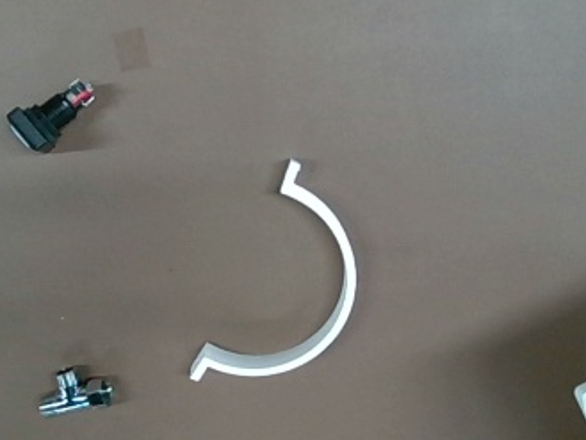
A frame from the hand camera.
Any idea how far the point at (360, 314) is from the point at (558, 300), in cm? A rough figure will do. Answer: About 16 centimetres, straight-line.
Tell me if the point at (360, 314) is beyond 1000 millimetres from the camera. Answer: No.
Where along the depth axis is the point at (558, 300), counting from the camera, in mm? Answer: The camera is 570 millimetres from the point at (558, 300).
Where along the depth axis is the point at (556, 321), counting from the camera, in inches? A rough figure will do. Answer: 23 inches.
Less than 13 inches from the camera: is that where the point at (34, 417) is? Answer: No.
